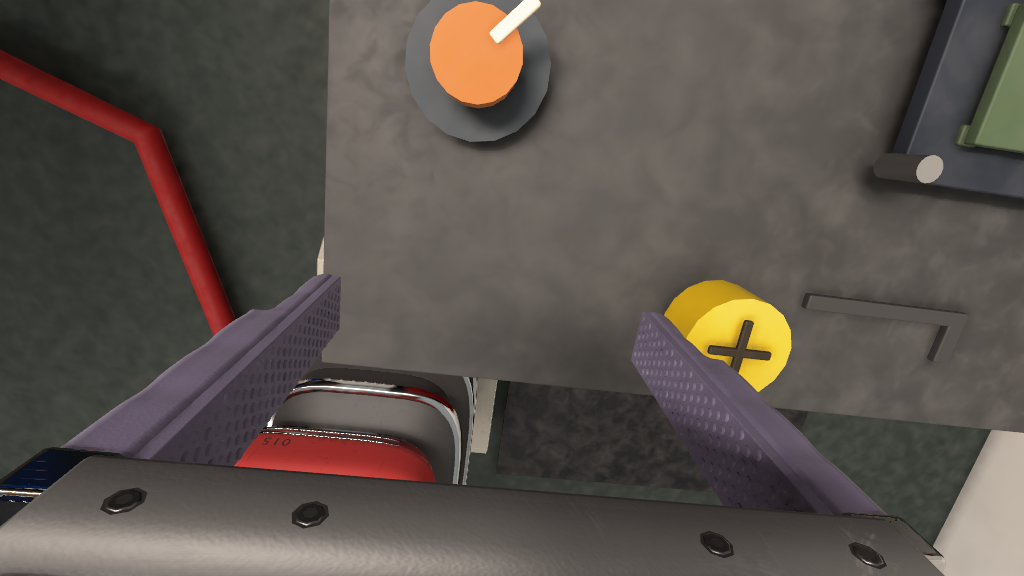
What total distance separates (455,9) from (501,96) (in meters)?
0.06

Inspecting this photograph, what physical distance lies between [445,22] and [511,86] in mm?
61

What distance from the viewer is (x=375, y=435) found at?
71.7 centimetres

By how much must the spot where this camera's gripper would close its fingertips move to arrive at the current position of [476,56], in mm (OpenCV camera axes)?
(-16, -177, 129)

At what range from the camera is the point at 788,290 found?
49.7 centimetres

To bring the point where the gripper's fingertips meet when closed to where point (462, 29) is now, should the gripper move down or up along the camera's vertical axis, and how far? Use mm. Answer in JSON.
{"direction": "up", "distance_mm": 193}

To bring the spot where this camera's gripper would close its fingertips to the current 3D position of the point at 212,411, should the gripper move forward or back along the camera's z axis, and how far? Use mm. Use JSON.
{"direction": "back", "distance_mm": 102}

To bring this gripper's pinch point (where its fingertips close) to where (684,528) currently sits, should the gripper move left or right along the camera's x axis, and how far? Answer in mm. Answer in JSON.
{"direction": "right", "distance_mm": 35}

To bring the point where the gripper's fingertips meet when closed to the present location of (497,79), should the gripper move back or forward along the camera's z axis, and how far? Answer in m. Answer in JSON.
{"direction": "forward", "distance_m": 0.135}

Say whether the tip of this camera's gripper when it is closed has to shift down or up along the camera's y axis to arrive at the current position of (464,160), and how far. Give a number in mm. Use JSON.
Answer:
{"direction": "up", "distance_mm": 132}

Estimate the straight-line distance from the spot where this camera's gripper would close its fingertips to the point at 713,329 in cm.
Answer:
27.0

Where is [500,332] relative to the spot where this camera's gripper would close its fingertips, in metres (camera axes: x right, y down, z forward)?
(-0.003, 0.032, 0.288)

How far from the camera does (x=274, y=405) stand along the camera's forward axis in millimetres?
140

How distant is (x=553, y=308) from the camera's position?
490 millimetres

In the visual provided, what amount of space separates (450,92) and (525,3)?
0.08 meters

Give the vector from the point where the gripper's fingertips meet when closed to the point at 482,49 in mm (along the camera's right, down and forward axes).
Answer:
(-12, -181, 128)

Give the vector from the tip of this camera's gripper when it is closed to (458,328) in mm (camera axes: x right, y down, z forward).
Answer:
(-47, 28, 285)

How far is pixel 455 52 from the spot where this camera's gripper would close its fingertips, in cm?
22.2

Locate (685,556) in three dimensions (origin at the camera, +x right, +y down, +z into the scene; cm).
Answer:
(2.5, 3.8, 6.8)

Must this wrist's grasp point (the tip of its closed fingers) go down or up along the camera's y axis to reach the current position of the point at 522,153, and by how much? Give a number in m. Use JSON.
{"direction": "up", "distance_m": 0.138}
